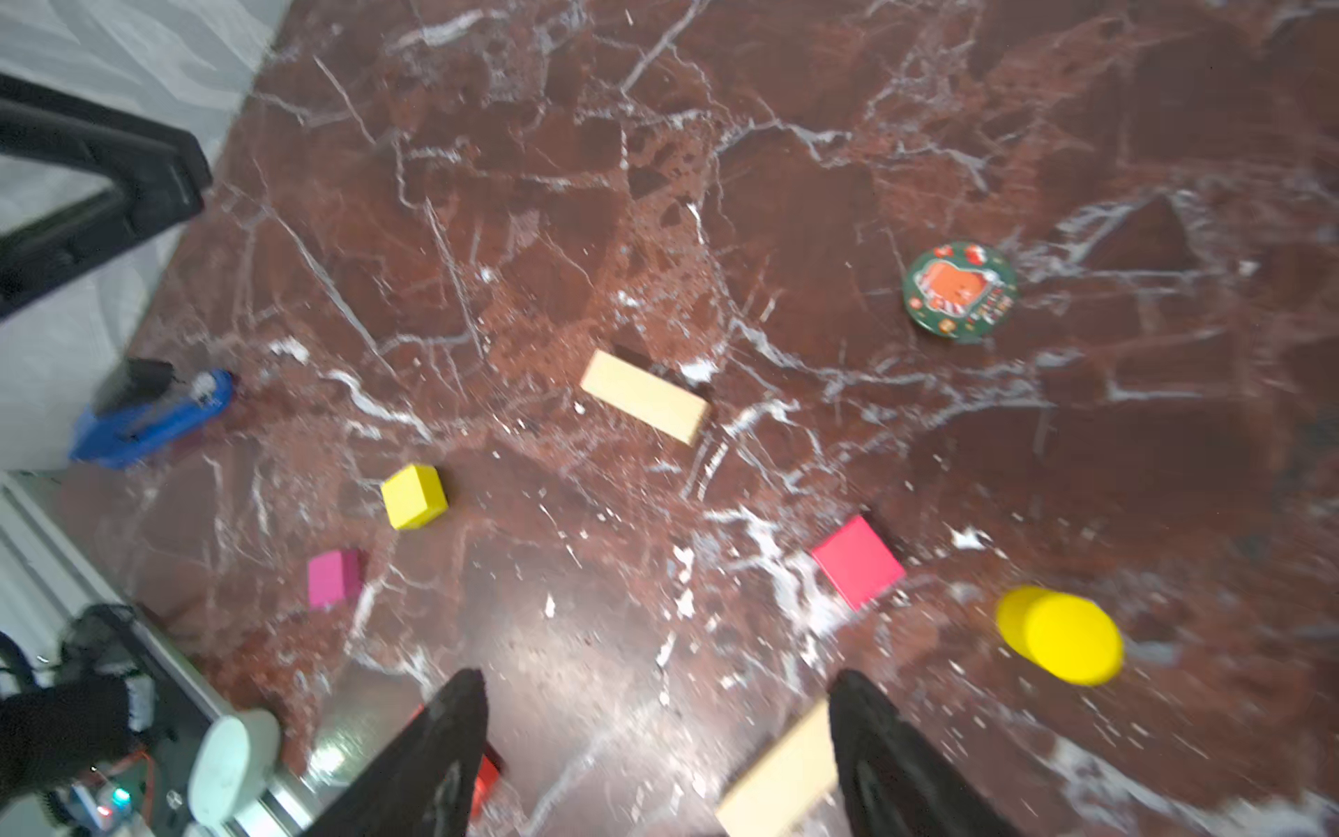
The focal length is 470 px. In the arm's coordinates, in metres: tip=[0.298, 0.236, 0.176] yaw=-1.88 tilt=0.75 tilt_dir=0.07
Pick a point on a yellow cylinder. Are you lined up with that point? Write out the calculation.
Yellow cylinder: pixel (1058, 637)
Where the gripper would land if it went straight down: (751, 594)
Gap right in the image ≈ 0.122 m
Gap up in the image ≈ -0.008 m
Image right, in the arm's axes = (cos(yaw), sin(yaw)) = (cos(-1.88), sin(-1.88)) = (-0.304, -0.953)
Image up, in the arm's axes = (-sin(yaw), cos(yaw)) = (0.953, -0.304)
Move = gap right × image right + gap up × image up = 0.122 × (-0.304, -0.953) + (-0.008) × (0.953, -0.304) = (-0.045, -0.114) m
Goal = tip + move = (0.298, 0.236) + (-0.045, -0.114) = (0.253, 0.122) m
Length of the move = √((-0.045)² + (-0.114)²) = 0.123 m
Lined up (within 0.02 m)? 0.123 ≥ 0.02, so no
